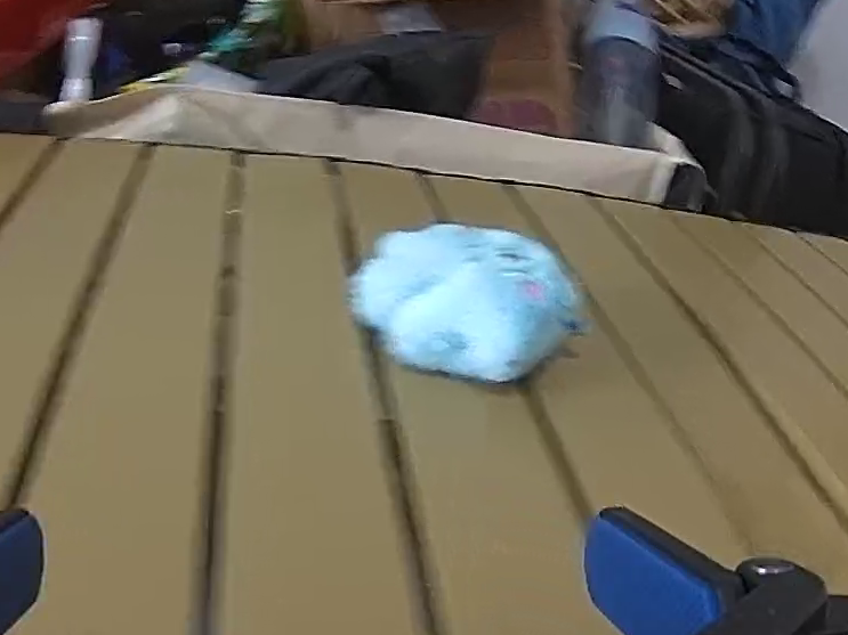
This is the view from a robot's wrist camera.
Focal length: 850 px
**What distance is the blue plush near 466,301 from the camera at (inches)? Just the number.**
12.8

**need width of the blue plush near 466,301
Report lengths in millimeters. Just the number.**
99

